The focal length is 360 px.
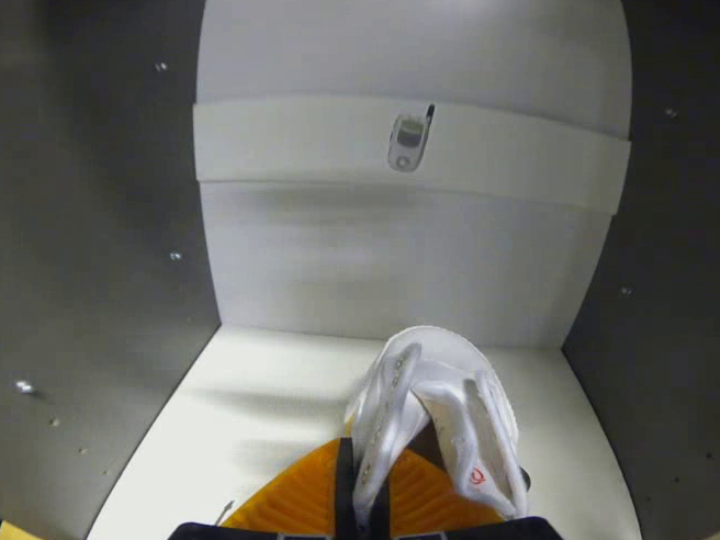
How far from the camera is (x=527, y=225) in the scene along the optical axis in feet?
0.868

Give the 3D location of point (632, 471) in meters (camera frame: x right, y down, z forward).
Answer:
(0.196, 0.162, 0.159)

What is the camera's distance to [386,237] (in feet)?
0.919

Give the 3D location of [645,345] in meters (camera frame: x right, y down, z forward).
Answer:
(0.206, 0.059, 0.193)

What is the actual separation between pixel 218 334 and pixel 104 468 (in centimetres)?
18.8

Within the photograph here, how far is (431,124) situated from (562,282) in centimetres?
19.1

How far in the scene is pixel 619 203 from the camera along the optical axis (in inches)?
9.48

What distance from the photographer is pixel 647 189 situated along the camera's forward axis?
202mm

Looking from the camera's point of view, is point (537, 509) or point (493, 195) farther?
point (493, 195)

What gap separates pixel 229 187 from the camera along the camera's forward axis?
10.50 inches

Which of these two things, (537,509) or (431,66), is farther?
(431,66)

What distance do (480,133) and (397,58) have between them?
0.086 metres

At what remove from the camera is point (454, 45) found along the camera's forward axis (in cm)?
20.5

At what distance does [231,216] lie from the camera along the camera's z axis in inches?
10.99

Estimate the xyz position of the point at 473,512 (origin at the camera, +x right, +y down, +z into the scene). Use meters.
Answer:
(0.032, 0.078, 0.076)

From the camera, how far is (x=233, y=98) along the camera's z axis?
23.3 centimetres

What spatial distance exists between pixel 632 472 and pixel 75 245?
39.0cm

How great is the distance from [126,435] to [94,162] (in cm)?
19.3

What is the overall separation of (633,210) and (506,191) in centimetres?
11.0

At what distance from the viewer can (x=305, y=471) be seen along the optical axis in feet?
0.349

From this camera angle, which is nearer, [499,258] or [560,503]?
[560,503]
